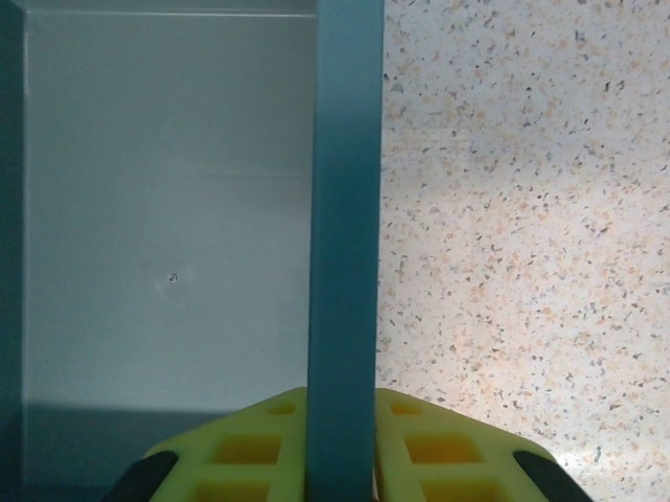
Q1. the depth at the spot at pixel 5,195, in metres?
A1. 0.165 metres

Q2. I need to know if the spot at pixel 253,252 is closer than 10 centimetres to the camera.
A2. no

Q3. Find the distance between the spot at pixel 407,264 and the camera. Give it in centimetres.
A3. 18.4 centimetres

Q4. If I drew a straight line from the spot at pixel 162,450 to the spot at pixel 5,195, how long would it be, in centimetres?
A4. 15.7 centimetres

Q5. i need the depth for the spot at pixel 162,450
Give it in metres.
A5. 0.063 metres

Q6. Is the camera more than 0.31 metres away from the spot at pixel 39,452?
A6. no

